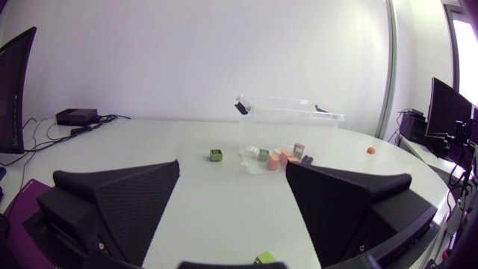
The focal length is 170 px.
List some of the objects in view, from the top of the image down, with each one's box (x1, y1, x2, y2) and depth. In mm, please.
clear plastic bin: [235, 95, 344, 174], 383 mm
green cube: [210, 149, 223, 161], 459 mm
green cube: [258, 149, 269, 161], 404 mm
orange block: [279, 150, 292, 165], 412 mm
orange block: [266, 154, 279, 170], 412 mm
green cube: [254, 251, 276, 264], 168 mm

